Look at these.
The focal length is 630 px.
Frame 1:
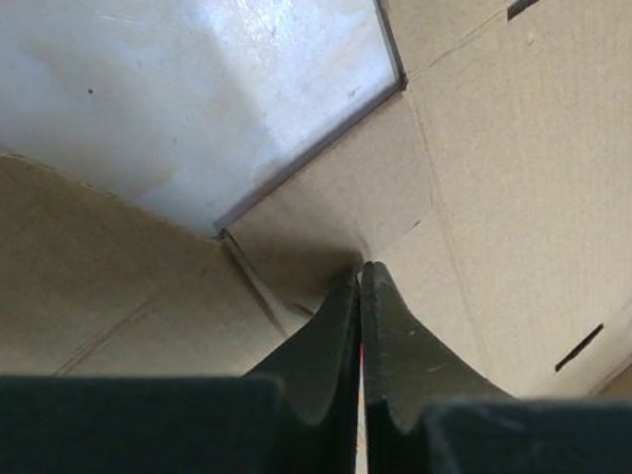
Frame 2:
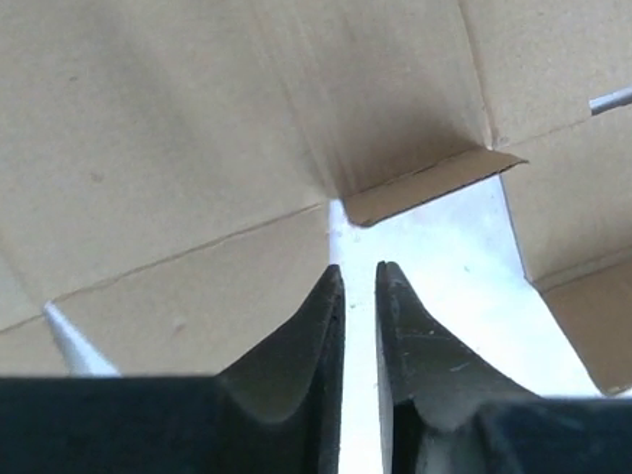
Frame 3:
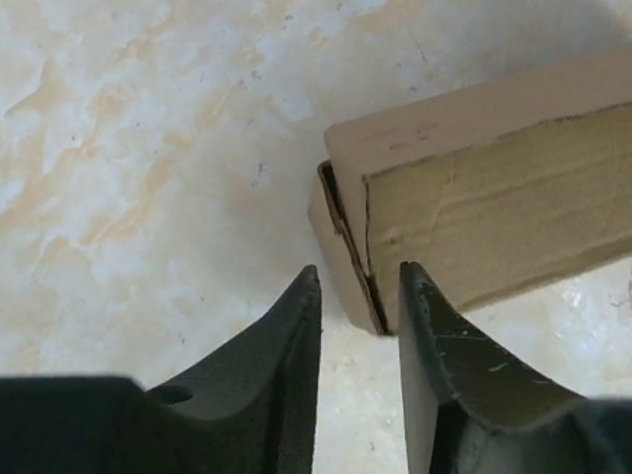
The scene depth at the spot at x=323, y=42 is 261 millimetres.
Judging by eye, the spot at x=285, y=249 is 262 millimetres from the camera.
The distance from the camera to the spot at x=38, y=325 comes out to 258 millimetres.
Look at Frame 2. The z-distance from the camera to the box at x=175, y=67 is 162 millimetres.
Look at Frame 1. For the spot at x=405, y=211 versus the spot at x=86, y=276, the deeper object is the spot at x=405, y=211.
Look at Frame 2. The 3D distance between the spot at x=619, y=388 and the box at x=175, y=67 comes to 148 millimetres.
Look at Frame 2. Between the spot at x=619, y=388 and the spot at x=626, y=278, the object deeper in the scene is the spot at x=626, y=278.
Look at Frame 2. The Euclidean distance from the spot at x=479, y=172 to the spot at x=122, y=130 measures 97 millimetres.
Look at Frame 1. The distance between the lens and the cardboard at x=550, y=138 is 171 millimetres.
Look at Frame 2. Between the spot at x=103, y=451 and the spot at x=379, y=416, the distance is 36 millimetres.
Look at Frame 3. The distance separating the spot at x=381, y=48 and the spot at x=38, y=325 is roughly 179 millimetres.
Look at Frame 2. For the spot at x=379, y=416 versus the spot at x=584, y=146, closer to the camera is the spot at x=379, y=416.
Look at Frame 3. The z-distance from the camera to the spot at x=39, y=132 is 255 millimetres.
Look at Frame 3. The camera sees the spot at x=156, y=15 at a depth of 257 millimetres.
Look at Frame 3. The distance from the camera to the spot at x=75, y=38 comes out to 255 millimetres.
